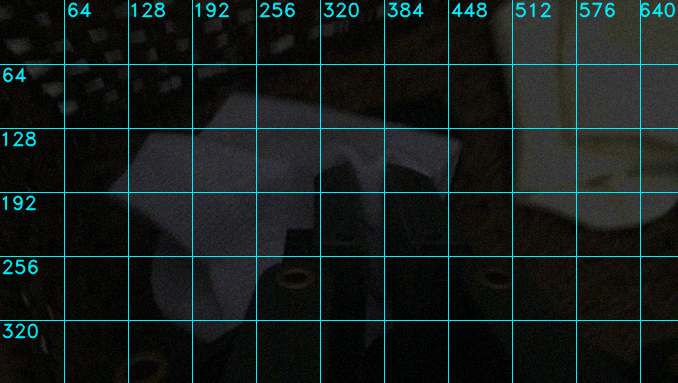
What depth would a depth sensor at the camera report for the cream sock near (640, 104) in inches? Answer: roughly 6.4 inches
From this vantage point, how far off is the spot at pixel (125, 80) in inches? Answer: roughly 7.0 inches
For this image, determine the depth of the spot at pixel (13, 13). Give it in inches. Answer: roughly 5.5 inches
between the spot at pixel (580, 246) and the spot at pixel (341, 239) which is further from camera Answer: the spot at pixel (580, 246)
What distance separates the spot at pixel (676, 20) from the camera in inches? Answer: roughly 6.3 inches
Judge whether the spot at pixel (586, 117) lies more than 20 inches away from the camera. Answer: no
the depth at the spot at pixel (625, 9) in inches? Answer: roughly 6.7 inches
